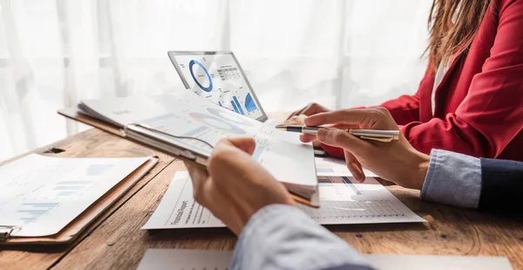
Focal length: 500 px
Straight-line distance, the document on clipboard at (202,134) to the pen at (354,132): 21.3 cm.
The laptop at (220,81) lies at roughly 94.4 cm from the camera.
From the camera's viewpoint, the closer of the pen at (354,132) and the document on clipboard at (202,134) is the document on clipboard.
The distance between the lens and the clipboard at (121,134) is 48.7 cm.
